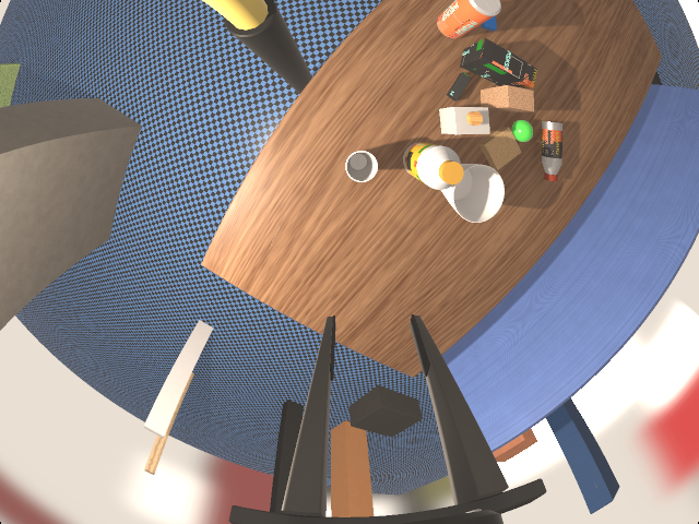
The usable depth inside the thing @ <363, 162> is 0.07 m.
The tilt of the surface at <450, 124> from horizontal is 89°.
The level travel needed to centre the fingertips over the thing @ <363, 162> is 0.04 m.
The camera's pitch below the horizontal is 63°.
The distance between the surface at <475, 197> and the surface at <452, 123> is 0.14 m.
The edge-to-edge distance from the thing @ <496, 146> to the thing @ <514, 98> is 0.03 m.
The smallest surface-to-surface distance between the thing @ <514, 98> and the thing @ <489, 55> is 0.01 m.
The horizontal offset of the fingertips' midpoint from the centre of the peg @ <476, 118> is 0.23 m.
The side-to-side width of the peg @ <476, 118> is 0.02 m.
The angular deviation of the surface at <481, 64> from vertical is 0°.
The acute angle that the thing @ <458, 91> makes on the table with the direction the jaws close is 61°.
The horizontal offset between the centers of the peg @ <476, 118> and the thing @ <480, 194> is 0.12 m.
